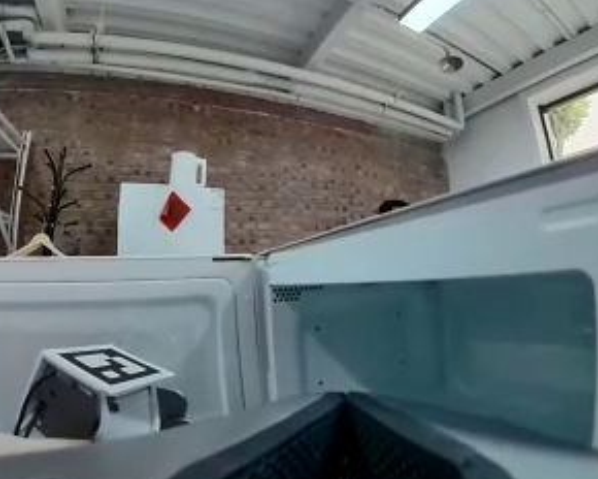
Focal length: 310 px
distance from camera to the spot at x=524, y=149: 239.2 cm
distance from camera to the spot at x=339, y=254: 19.0 cm
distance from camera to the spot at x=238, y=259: 30.6 cm
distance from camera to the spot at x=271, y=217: 237.2 cm
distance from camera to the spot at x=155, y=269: 27.8 cm
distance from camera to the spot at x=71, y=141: 186.2 cm
